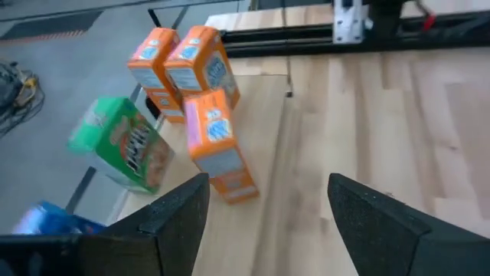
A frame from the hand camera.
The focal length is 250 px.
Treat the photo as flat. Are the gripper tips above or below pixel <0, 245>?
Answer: above
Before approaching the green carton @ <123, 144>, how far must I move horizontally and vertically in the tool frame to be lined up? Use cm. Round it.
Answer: left: 15 centimetres / down: 4 centimetres
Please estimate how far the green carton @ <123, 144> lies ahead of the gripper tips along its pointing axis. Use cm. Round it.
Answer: 16 centimetres
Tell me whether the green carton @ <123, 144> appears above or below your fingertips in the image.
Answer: above
